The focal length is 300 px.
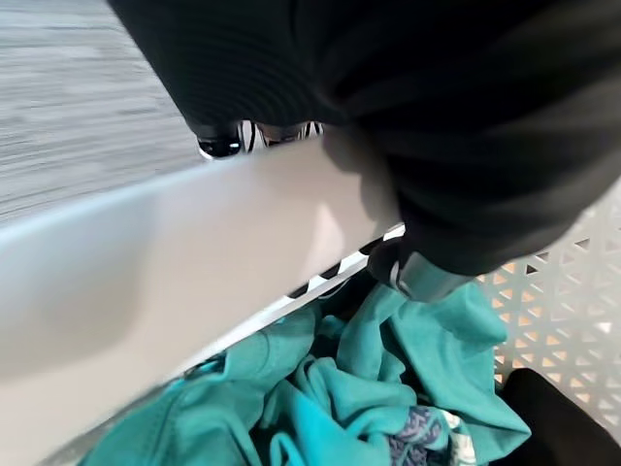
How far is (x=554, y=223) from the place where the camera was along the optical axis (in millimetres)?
62

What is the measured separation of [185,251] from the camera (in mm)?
62

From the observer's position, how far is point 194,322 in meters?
0.065

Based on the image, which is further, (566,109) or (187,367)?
(187,367)

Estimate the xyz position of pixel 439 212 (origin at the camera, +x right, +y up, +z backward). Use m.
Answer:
(0.028, 0.009, -0.071)

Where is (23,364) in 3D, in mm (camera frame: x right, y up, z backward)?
(-50, -20, -52)

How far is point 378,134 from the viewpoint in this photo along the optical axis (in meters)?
0.067

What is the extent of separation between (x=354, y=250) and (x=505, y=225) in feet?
0.115

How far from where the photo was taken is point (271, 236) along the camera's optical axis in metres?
0.071

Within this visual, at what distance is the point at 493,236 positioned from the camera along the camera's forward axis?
67mm

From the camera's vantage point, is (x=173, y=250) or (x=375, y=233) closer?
(x=173, y=250)

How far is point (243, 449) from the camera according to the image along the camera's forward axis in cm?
11.6

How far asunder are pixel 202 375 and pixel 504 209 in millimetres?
118

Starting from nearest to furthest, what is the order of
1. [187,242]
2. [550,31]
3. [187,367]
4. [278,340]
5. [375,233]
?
[550,31]
[187,242]
[375,233]
[187,367]
[278,340]

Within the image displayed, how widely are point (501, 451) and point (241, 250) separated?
188 millimetres

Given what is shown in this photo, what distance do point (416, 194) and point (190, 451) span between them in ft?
0.383

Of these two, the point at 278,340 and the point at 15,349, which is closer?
the point at 15,349

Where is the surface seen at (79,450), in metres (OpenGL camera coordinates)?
(-0.083, -0.070, -0.106)

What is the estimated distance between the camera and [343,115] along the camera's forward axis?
71 millimetres

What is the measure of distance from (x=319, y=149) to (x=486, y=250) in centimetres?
4.6

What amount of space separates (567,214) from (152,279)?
8.3 cm

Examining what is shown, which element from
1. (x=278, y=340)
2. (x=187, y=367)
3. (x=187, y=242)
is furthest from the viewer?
(x=278, y=340)

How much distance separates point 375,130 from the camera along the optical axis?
66mm
